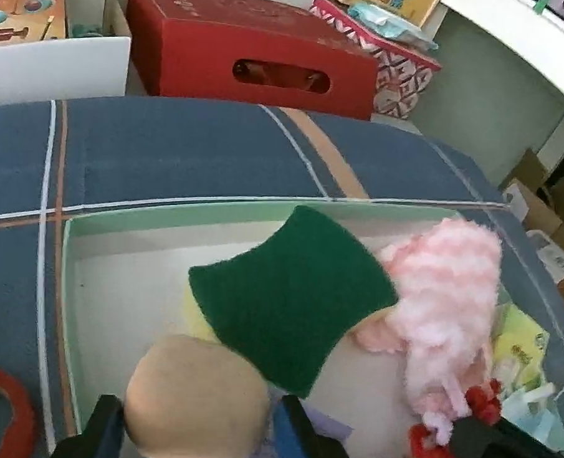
Which of the tan foam ball at [197, 405] or pixel [194, 62] is the shorter distance from the camera?
tan foam ball at [197, 405]
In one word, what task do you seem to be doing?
Grasping
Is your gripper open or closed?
It looks open.
How far back from the lens is pixel [32, 280] in millimeters? Just the number.
164
Pixel [7, 121]: less than 160 mm from camera? Write 1 for yes and 0 for no.
0
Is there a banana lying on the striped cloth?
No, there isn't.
